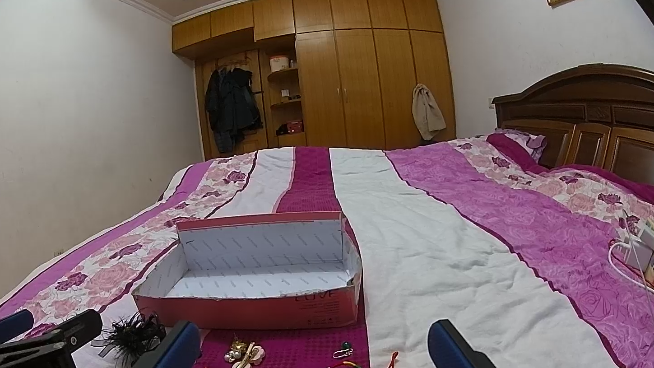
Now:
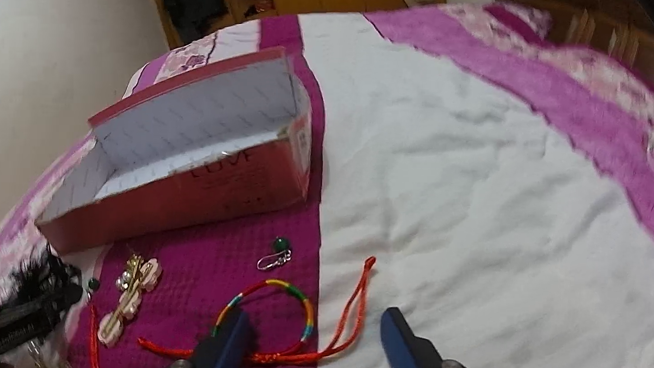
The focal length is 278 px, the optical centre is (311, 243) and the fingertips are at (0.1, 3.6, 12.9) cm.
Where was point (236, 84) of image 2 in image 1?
[303, 231]
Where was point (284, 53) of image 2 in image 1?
[340, 215]
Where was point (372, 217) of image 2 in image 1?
[397, 334]
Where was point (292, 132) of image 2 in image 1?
[355, 282]
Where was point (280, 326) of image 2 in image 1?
out of view
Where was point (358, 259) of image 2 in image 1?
[389, 354]
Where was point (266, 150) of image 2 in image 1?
[341, 292]
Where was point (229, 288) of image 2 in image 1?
[318, 366]
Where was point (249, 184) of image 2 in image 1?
[327, 310]
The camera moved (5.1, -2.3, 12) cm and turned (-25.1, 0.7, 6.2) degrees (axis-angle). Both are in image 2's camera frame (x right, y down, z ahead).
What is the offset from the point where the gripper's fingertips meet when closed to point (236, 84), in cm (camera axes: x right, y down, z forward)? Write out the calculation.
Match in image 1: (303, 231)
Lens distortion: too large to triangulate
Estimated depth ≈ 24.8 cm
Right of the camera ≈ -7.9 cm
Down from the camera ≈ -16.6 cm
From the fingertips = (right, down, depth) − fingertips = (-7.9, -16.6, 24.8) − (0.1, 3.6, 12.9) = (-8.0, -20.2, 11.9) cm
Would closing now pinch that exact spot? no
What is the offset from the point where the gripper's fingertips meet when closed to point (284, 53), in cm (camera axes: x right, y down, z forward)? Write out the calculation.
Match in image 1: (340, 215)
Lens distortion: too large to triangulate
Estimated depth ≈ 22.4 cm
Right of the camera ≈ -2.7 cm
Down from the camera ≈ -18.6 cm
From the fingertips = (right, down, depth) − fingertips = (-2.7, -18.6, 22.4) − (0.1, 3.6, 12.9) = (-2.8, -22.2, 9.5) cm
Would closing now pinch that exact spot? no
